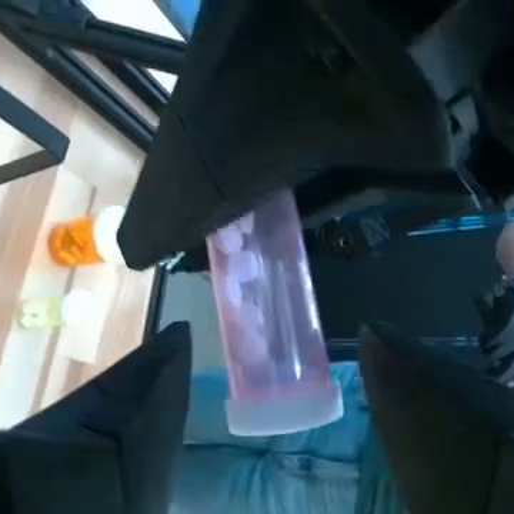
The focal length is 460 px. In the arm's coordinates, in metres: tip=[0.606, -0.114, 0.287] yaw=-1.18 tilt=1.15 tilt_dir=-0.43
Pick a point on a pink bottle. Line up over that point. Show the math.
Pink bottle: pixel (287, 399)
Spot straight below the gripper: (275, 342)
Offset right in the picture ≈ -0.007 m, after correcting for the viewing angle (in raw pixels, the point is right of the landing spot)
Offset up in the picture ≈ -0.013 m
Picture right, in the arm's axes = (cos(yaw), sin(yaw)) = (cos(-1.18), sin(-1.18)) = (0.381, -0.925)
Picture up, in the arm's axes = (-sin(yaw), cos(yaw)) = (0.925, 0.381)
Move = offset right × picture right + offset up × picture up = -0.007 × (0.381, -0.925) + (-0.013) × (0.925, 0.381) = (-0.015, 0.002) m
Goal = tip + move = (0.606, -0.114) + (-0.015, 0.002) = (0.591, -0.112) m
Length of the move = √((-0.015)² + 0.002²) = 0.015 m
Already lined up (within 0.02 m)? 0.015 < 0.02, so yes
